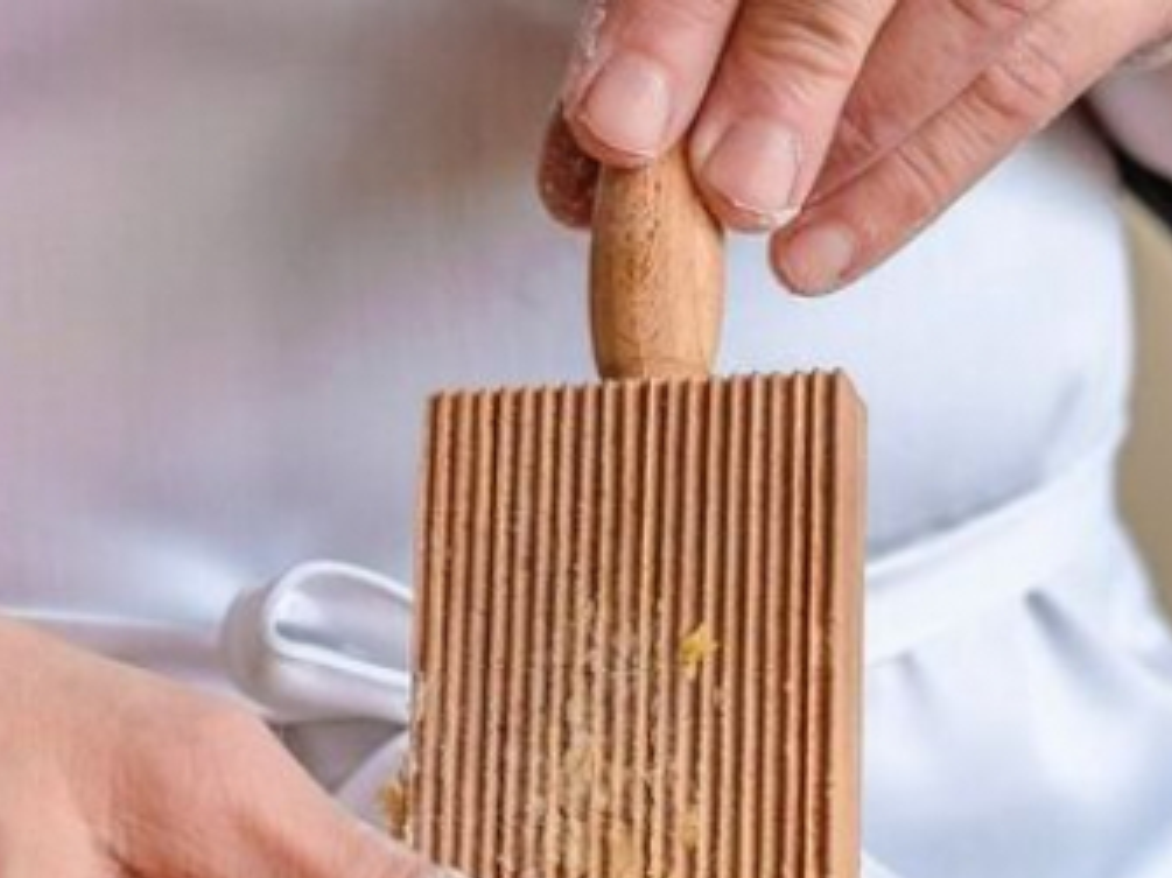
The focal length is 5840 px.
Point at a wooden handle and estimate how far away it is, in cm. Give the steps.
Pixel: (655, 274)
Edge pixels: (652, 166), (659, 376)
Size in the image = √((659 − 652)² + (376 − 166)²) = 210 px
Real size ≈ 3.0 cm
Depth = focal length × real size / size in the image = 5840 × 3.0 / 210 = 83.4 cm
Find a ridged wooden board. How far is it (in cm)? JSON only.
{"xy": [645, 802], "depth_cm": 81.3}
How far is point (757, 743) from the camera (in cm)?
81.0
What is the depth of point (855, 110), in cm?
88.4
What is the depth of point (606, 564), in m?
0.822
